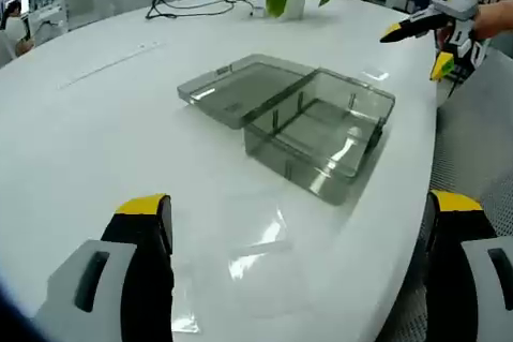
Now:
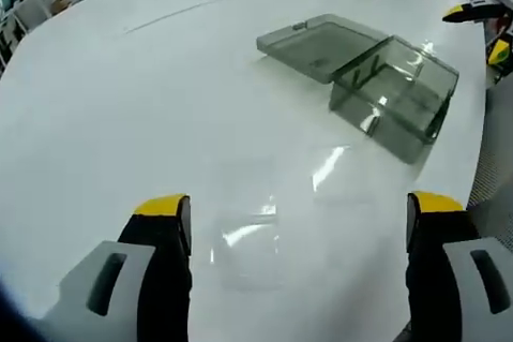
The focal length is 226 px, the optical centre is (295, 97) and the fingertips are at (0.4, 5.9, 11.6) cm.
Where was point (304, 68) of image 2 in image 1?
[220, 114]
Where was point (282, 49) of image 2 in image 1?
[202, 96]
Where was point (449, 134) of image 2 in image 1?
[388, 165]
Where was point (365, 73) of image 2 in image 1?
[289, 112]
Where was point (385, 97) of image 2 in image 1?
[309, 135]
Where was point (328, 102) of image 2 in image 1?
[244, 148]
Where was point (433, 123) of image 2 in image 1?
[362, 158]
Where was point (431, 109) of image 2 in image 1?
[361, 142]
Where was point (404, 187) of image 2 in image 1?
[330, 233]
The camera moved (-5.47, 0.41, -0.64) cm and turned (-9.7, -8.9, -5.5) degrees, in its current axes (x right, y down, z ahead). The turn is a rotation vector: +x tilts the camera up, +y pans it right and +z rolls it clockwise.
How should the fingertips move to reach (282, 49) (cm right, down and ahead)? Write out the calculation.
Same point in image 1: (202, 96)
Lens distortion: too large to triangulate
Estimated depth ≈ 27.6 cm
Right of the camera = (x - centre x) · depth / focal length = (282 - 295) · 27.6 / 226 = -1.6 cm
Down from the camera = (y - centre y) · depth / focal length = (49 - 97) · 27.6 / 226 = -5.9 cm
From the fingertips = (right, down, depth) - fingertips = (-1.6, -5.9, 27.6) - (0.4, 5.9, 11.6) = (-2.0, -11.8, 16.0) cm
Between the fingers? no
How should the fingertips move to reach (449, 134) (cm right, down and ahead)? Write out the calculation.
Same point in image 1: (388, 165)
Lens distortion: too large to triangulate
Estimated depth ≈ 23.6 cm
Right of the camera ≈ 19.4 cm
Down from the camera ≈ 4.7 cm
From the fingertips = (right, down, depth) - fingertips = (19.4, 4.7, 23.6) - (0.4, 5.9, 11.6) = (19.0, -1.2, 12.0) cm
Between the fingers? no
